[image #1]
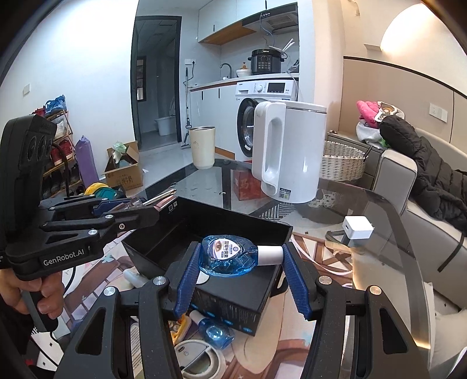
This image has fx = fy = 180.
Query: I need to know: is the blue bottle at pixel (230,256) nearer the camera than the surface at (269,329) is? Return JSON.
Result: {"value": true}
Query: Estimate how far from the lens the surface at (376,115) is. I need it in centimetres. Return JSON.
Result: {"value_cm": 81.7}
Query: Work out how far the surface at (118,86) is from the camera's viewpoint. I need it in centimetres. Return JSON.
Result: {"value_cm": 110.7}
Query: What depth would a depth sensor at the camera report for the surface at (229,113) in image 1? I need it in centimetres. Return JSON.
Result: {"value_cm": 165.7}
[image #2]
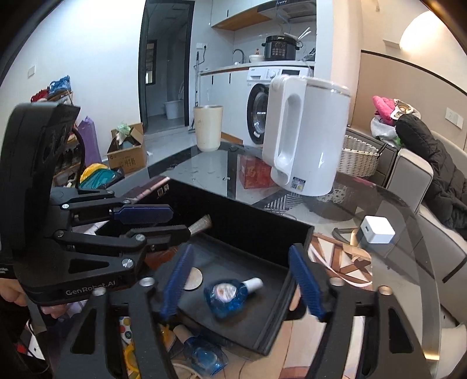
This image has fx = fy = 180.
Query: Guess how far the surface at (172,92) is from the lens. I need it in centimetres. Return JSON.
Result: {"value_cm": 334.8}
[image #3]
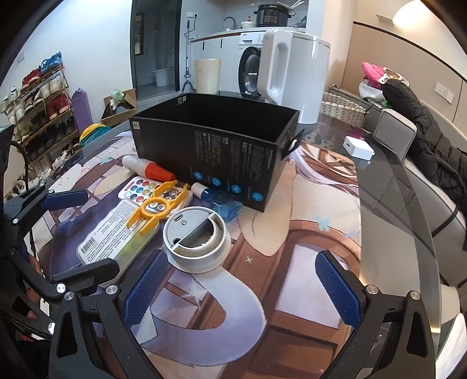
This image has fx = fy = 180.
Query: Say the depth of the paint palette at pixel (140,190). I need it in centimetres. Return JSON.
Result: {"value_cm": 17.4}
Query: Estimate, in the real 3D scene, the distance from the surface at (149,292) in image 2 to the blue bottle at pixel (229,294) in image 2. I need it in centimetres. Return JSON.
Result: {"value_cm": 9.3}
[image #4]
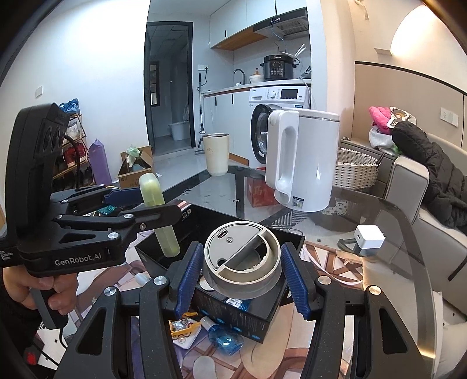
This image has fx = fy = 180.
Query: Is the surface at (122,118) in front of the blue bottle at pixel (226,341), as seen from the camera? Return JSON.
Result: {"value": false}
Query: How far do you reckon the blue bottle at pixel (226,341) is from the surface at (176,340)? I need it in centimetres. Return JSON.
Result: {"value_cm": 5.7}
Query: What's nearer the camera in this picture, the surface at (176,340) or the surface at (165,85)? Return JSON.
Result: {"value": "surface at (176,340)"}
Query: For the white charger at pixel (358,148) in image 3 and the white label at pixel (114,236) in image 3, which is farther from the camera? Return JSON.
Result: {"value": "white charger"}
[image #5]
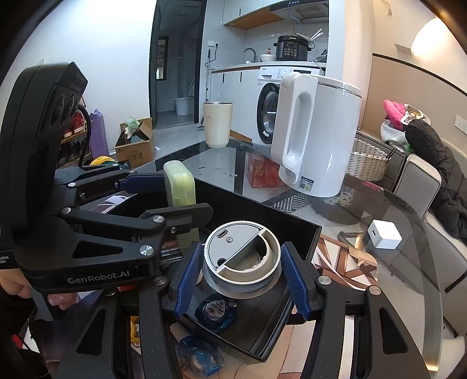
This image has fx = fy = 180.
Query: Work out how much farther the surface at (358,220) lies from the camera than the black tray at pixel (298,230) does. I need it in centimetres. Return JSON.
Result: {"value_cm": 11.9}
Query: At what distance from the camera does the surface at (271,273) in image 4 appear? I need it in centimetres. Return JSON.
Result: {"value_cm": 10.0}
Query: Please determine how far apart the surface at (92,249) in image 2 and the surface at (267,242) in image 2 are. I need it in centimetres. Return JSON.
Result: {"value_cm": 16.0}
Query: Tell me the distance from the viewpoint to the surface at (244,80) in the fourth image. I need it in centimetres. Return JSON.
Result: {"value_cm": 210.6}
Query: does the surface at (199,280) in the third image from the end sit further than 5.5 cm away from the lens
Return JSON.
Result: {"value": true}
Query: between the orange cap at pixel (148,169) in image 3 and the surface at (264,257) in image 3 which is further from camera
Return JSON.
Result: {"value": "orange cap at pixel (148,169) in image 3"}
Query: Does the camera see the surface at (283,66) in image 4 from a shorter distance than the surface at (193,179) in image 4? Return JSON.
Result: {"value": false}
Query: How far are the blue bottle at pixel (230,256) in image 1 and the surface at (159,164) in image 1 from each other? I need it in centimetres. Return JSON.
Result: {"value_cm": 206.7}
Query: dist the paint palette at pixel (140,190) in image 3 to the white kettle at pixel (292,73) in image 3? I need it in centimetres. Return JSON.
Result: {"value_cm": 36.4}
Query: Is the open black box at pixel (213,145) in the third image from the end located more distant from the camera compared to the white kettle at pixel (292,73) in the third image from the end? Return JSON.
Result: {"value": false}
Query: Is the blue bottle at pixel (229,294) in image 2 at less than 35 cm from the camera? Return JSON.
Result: {"value": true}
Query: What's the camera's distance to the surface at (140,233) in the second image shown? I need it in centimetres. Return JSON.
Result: {"value_cm": 10.8}
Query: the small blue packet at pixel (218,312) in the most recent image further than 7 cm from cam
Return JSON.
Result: {"value": true}
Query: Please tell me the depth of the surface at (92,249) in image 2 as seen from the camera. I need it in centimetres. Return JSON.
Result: {"value_cm": 7.8}
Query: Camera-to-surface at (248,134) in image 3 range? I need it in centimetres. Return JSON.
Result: {"value_cm": 24.5}
